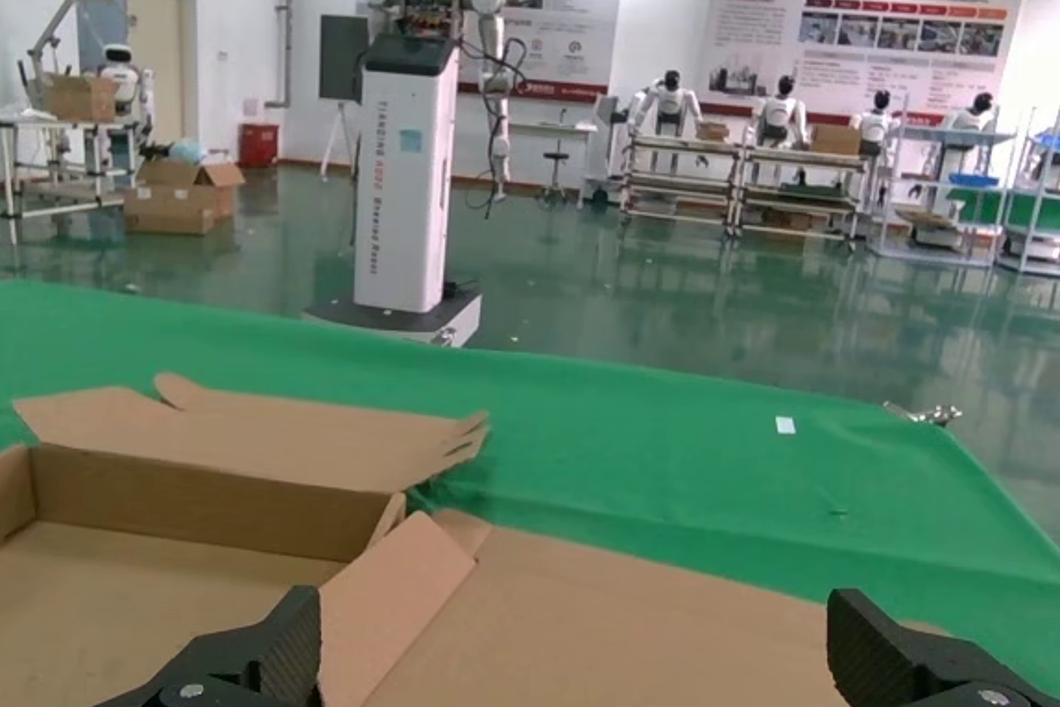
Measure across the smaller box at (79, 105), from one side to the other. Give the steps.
Actual size ≈ 29.9 cm
Edges: (79, 122), (81, 76)
Size in pixels = √((81 − 79)² + (122 − 76)²) = 46 px
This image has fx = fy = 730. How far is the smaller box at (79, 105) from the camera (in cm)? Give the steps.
Depth = focal length × actual size / size in pixels = 730 × 29.9 / 46 = 474.5 cm
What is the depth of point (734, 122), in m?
6.469
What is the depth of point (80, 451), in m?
0.456
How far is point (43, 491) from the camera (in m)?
0.462
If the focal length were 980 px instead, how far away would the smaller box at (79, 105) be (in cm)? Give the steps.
Depth = focal length × actual size / size in pixels = 980 × 29.9 / 46 = 637.0 cm
